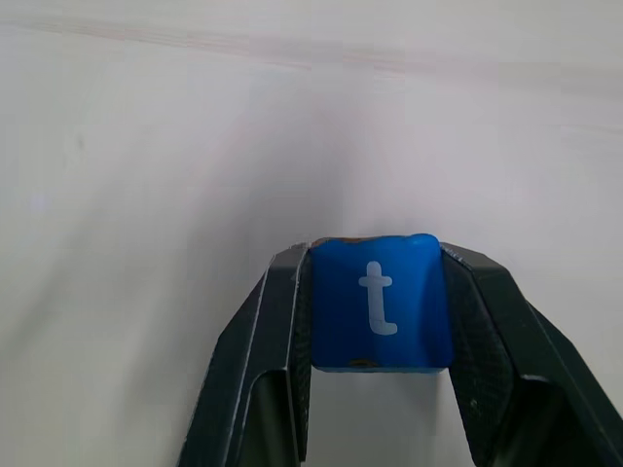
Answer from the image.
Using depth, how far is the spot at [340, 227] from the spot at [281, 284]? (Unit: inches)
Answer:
around 1.8 inches
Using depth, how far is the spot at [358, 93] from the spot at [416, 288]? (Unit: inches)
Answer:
around 3.4 inches
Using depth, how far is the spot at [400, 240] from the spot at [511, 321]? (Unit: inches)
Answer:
around 1.3 inches
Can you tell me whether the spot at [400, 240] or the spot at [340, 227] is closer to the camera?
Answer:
the spot at [400, 240]
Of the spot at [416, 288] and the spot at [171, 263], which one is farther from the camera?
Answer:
the spot at [171, 263]
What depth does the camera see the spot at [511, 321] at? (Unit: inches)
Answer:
around 2.5 inches
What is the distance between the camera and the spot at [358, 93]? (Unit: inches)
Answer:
around 5.7 inches
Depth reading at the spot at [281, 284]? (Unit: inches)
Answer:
around 3.1 inches
